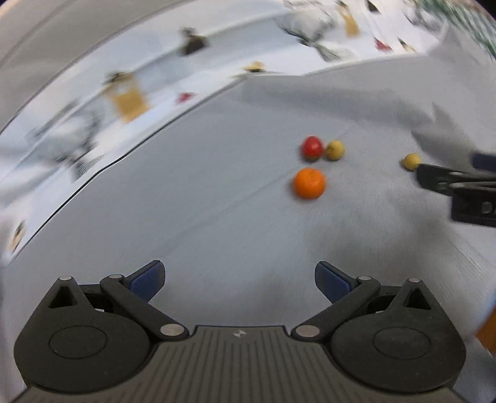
Query: width of the red cherry tomato at pixel <312, 147>? Use centimeters. A rough figure will do.
Result: 3 cm
Query: What's the range from the camera to the red cherry tomato at pixel <312, 147>? Use centimeters. A rough figure will do.
Result: I'd say 29 cm.
Query: Length of the straight line joining the small yellow fruit at pixel <334, 150> and the red cherry tomato at pixel <312, 147>? Use centimeters. A rough figure will do.
Result: Best guess: 3 cm.
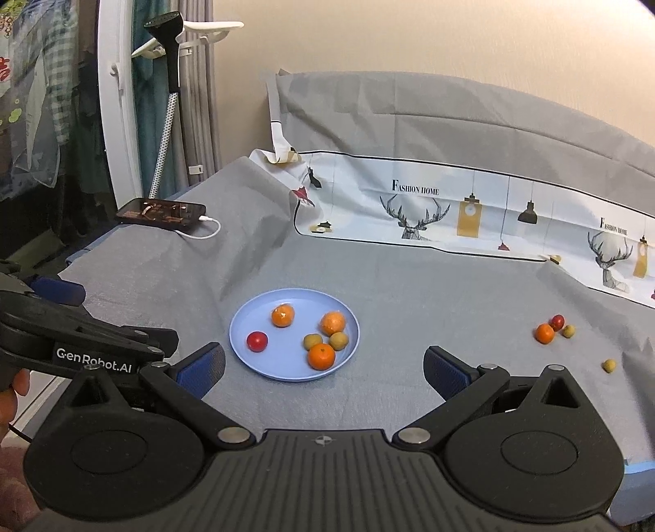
Query: width of the blue plate at pixel <283, 361>? Use centimeters. A rough figure will do.
Result: 20 cm
Query: What's the range from the camera to the red tomato at pixel <258, 340>? Use centimeters. A rough figure will do.
Result: I'd say 44 cm.
Query: Length of the straight line joining the phone at pixel <155, 213> and the blue plate at pixel <283, 361>? Use centimeters. A rough figure will do.
Result: Best guess: 33 cm.
